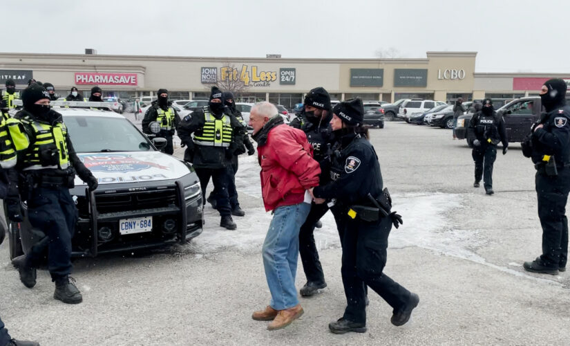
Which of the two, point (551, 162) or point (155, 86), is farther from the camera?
point (155, 86)

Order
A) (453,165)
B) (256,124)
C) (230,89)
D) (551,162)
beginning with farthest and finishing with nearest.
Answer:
(230,89) > (453,165) > (551,162) > (256,124)

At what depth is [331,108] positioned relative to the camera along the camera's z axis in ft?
14.9

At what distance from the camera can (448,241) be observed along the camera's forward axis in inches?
250

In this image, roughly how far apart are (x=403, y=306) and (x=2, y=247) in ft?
15.8

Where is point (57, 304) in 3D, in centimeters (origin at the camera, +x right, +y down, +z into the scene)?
(-198, 115, 434)

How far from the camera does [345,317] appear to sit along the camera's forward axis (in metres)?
3.88

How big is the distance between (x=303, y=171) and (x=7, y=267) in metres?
3.57

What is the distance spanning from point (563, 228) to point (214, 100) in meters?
4.52

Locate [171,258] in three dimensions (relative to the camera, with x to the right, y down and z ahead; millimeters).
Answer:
(-1280, 964, 5617)

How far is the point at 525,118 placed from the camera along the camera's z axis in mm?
17000

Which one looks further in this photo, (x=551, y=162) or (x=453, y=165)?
(x=453, y=165)

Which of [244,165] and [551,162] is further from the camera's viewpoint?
[244,165]

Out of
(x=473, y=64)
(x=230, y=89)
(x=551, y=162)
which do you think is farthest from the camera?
(x=473, y=64)

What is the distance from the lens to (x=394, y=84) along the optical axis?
5703 centimetres

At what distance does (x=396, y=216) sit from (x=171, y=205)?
263 centimetres

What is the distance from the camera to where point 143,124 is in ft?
30.2

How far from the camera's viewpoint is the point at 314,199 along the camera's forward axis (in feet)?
12.6

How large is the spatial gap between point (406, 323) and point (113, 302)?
8.27ft

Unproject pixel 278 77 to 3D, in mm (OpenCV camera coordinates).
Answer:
(-767, -10552, 55250)

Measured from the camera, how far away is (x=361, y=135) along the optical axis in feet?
12.5

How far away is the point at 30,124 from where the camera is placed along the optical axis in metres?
4.33

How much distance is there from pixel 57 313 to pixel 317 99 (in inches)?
114
